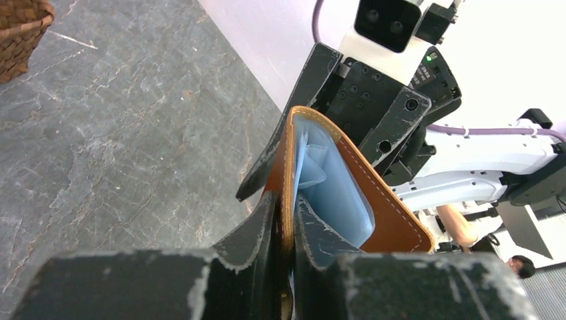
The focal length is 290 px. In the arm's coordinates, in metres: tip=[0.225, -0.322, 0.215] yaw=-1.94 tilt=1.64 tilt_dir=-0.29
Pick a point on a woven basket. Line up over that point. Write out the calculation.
Woven basket: at (26, 15)
Where the gripper would land: (284, 196)
Error right in the picture ~ -0.169 m
Error up in the picture ~ 0.166 m
Picture right, in the arm's axes = (cos(yaw), sin(yaw)) = (cos(-1.94), sin(-1.94)) = (-0.361, -0.933)
Picture up, in the arm's axes = (-sin(yaw), cos(yaw)) = (0.933, -0.361)
Move = error right * picture right + error up * picture up = -0.169 * (-0.361, -0.933) + 0.166 * (0.933, -0.361) = (0.216, 0.098) m
New position = tip + move = (0.225, -0.322) + (0.216, 0.098) = (0.441, -0.224) m
Distance to move = sqrt(0.216**2 + 0.098**2) = 0.237 m
Lined up to begin with (within 0.02 m)? 0.237 >= 0.02, so no
